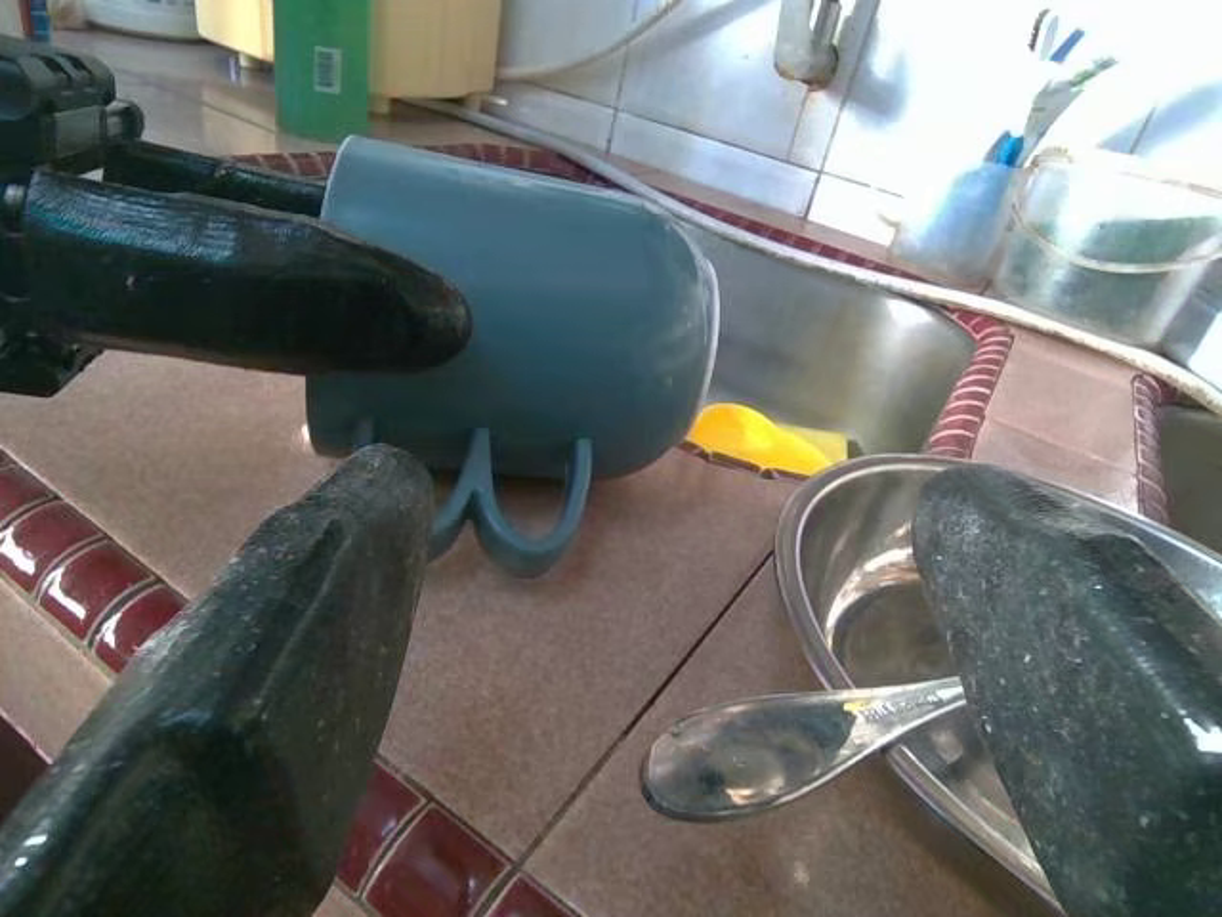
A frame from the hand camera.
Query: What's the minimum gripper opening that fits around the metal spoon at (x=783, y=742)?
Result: 1.3 cm
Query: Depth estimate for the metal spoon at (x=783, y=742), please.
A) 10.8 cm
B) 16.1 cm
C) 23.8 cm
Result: A
